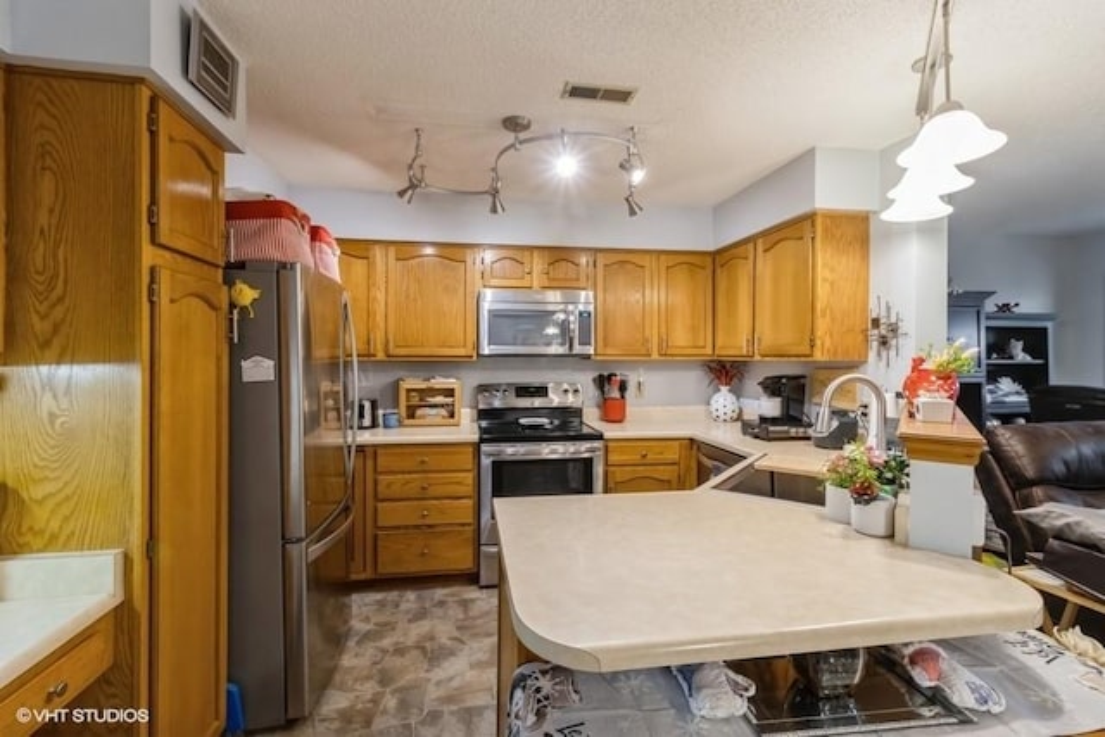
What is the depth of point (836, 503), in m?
1.40
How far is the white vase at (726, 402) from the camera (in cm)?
379.5
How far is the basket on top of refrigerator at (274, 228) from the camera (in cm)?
191.7
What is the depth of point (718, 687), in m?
0.91
